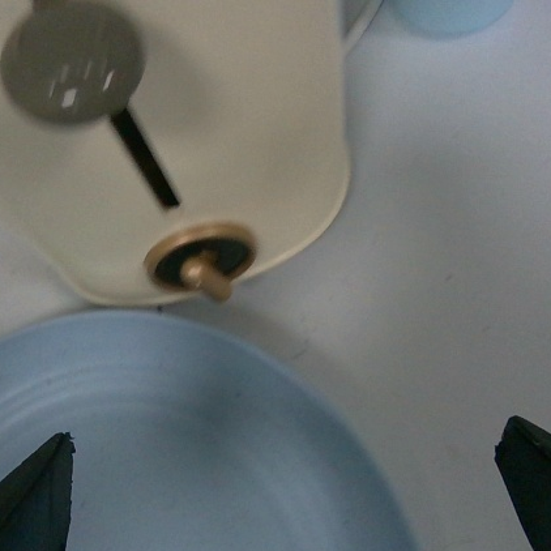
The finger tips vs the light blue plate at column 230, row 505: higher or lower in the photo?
In the photo, the finger tips appear higher than the light blue plate at column 230, row 505.
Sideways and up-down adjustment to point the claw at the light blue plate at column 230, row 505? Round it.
0.00m left and 0.08m down in the gripper's own frame.
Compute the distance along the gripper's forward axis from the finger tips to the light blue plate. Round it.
I'd say 0.05m.
